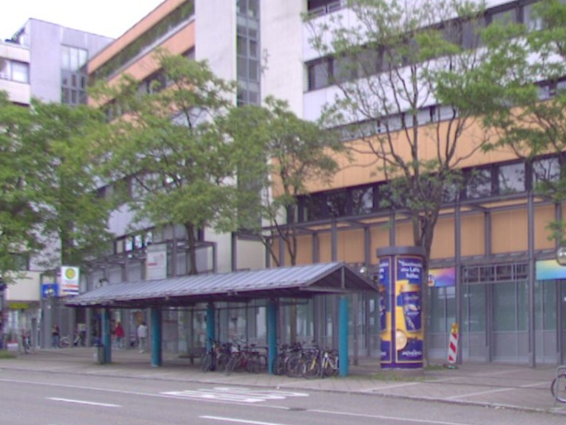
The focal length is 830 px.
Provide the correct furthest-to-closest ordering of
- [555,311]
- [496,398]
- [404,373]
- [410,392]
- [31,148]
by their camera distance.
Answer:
[31,148] > [555,311] > [404,373] > [410,392] > [496,398]

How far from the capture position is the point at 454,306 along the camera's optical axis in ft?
105

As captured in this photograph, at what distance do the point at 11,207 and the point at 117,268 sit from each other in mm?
16967

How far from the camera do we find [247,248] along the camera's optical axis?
4713 cm

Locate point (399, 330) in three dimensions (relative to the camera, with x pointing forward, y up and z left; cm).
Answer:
(2596, -360, -369)

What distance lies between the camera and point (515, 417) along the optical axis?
55.1ft

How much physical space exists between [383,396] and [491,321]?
44.2ft

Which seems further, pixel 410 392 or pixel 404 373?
pixel 404 373

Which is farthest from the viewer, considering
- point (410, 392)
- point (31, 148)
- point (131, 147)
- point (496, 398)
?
point (31, 148)

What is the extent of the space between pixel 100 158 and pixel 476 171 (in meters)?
16.3

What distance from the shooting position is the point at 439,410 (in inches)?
735

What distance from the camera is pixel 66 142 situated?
45.6 meters

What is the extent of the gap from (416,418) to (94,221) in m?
24.0

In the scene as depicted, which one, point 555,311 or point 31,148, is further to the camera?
point 31,148

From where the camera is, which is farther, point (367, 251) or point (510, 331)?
point (367, 251)

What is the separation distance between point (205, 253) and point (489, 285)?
2175 centimetres

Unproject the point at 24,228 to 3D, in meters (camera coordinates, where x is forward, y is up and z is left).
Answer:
(41.22, -0.89, 11.54)

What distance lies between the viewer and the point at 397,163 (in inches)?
1231

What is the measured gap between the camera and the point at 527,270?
118 ft

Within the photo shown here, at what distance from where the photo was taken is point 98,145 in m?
37.7

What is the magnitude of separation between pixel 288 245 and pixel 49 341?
29607 mm

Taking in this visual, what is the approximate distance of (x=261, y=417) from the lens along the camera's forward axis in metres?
17.3

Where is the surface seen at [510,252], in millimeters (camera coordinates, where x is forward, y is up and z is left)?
(33237, -1506, -9382)
